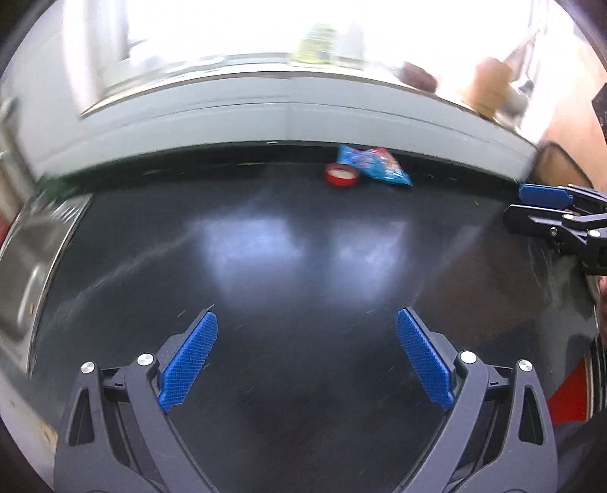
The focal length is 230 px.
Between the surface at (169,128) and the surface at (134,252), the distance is 23.2 centimeters.
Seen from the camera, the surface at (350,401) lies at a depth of 19.0 centimeters.
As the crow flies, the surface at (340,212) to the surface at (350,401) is 25.3 centimeters.
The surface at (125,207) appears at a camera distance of 32.4 centimeters.
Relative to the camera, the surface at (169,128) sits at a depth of 33.3 centimeters.
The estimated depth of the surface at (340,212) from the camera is 34.1 centimeters.
